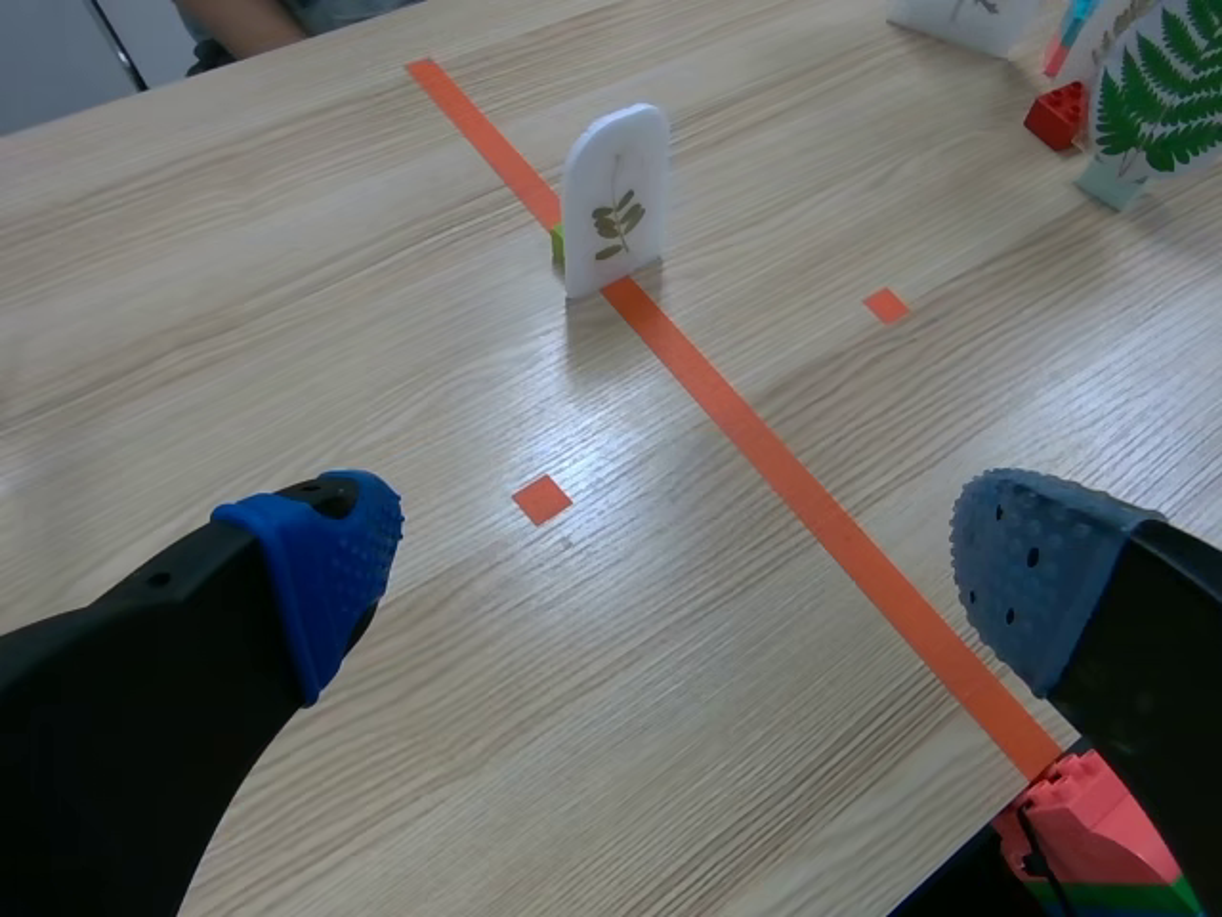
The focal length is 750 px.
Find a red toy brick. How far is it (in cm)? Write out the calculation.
Location: (1058, 113)
Edges: (1044, 139), (1076, 83)
Size in pixels = √((1076 - 1044)² + (139 - 83)²) = 64 px
Real size ≈ 4.3 cm
Depth = focal length · real size / size in pixels = 750 · 4.3 / 64 = 50.4 cm
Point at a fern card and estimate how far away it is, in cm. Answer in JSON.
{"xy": [1156, 104], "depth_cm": 40.6}
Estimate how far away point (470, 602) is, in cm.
31.9
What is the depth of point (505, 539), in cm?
33.3
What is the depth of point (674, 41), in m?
0.523
